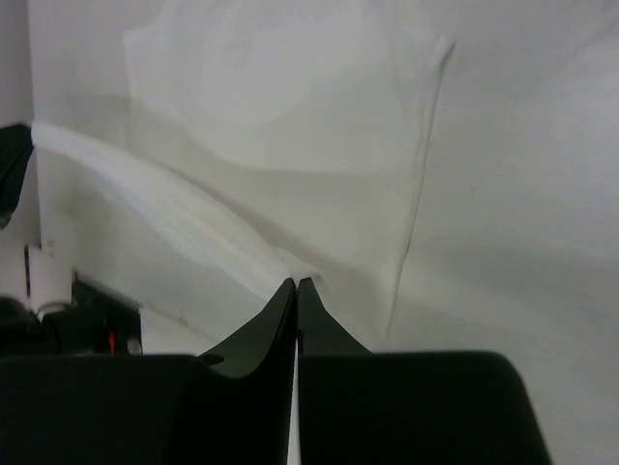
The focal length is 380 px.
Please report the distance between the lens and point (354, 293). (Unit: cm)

24.8 centimeters

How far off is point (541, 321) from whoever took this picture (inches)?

7.2 inches

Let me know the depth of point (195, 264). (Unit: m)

0.353 meters

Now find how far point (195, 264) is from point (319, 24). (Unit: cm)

22.6 centimeters

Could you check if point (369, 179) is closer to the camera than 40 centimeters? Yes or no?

Yes

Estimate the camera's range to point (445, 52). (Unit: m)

0.198 meters

